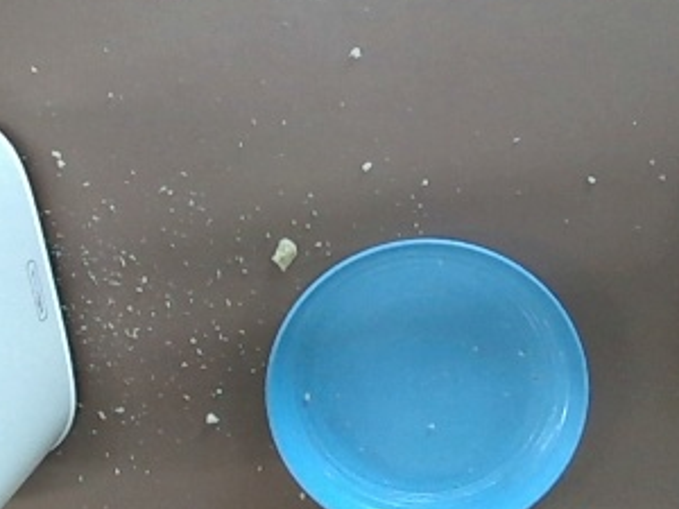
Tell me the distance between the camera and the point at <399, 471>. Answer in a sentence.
The distance from the camera to the point at <399, 471> is 0.580 meters.
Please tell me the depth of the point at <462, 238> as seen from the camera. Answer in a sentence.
Measured from the camera, the point at <462, 238> is 0.553 meters away.
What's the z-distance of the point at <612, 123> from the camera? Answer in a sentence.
From where the picture was taken, the point at <612, 123> is about 0.538 meters away.
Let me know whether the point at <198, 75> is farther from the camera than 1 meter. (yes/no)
no
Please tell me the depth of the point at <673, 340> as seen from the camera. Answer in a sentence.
From the lens, the point at <673, 340> is about 0.565 meters away.
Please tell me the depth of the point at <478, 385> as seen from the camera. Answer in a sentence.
The point at <478, 385> lies at roughly 0.566 meters from the camera.
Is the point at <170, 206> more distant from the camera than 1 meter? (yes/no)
no
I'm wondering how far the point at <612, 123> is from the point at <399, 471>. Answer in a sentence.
Between the point at <399, 471> and the point at <612, 123>, the distance is 0.257 meters.
